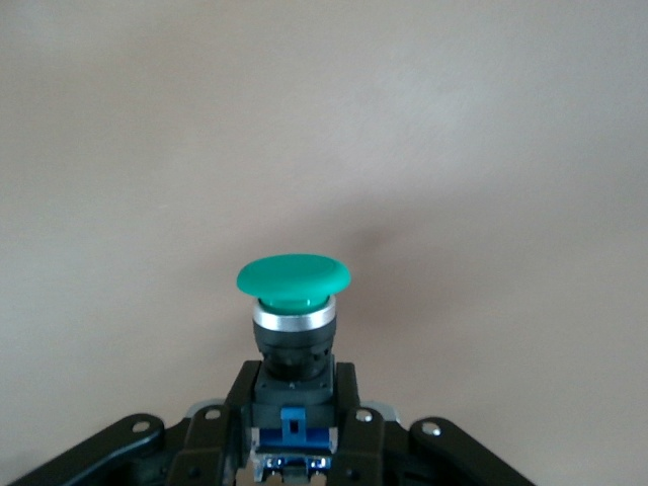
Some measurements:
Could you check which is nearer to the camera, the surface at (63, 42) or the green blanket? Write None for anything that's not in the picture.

None

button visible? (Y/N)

Y

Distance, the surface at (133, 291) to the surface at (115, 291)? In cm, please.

1.8 centimeters

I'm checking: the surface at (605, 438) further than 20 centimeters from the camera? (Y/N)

Y

